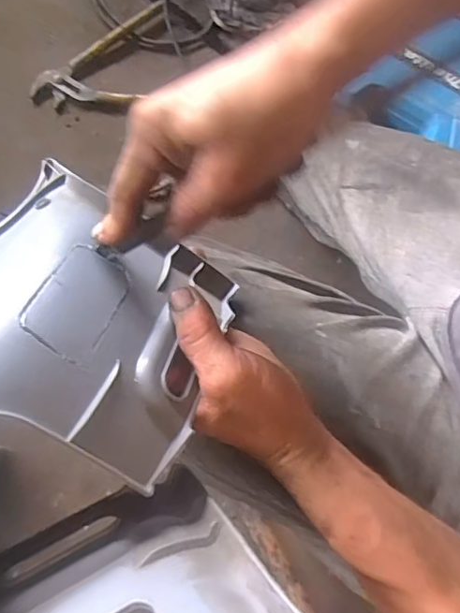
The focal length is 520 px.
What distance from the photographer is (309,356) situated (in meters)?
0.351

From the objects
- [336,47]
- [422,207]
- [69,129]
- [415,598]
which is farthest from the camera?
[69,129]

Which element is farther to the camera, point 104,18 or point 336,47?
point 104,18

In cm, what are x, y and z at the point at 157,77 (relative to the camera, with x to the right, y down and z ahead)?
(-10.7, -34.2, 73.9)

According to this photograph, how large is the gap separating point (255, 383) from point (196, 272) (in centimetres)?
9.3

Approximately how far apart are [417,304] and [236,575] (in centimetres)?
26.0

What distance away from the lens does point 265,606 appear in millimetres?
230

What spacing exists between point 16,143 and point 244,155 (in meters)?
0.604

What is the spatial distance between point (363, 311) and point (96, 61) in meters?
0.576

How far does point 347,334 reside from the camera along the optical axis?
371 mm

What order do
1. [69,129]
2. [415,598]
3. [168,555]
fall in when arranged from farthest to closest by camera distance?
1. [69,129]
2. [415,598]
3. [168,555]

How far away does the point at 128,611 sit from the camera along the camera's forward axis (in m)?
0.230

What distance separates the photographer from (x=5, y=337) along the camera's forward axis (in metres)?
0.237

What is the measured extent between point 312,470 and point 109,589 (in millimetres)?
116

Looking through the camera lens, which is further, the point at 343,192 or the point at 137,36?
the point at 137,36

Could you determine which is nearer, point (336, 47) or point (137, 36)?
point (336, 47)

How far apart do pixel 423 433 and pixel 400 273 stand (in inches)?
5.66

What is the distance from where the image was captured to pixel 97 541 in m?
0.263

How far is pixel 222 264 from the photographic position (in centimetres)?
36.8

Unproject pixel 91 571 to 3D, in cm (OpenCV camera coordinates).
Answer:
(-6.2, 11.6, 24.8)

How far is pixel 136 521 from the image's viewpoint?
0.272m

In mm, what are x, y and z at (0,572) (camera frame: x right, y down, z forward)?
(-105, 119, 254)

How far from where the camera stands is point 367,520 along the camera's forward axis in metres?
0.292
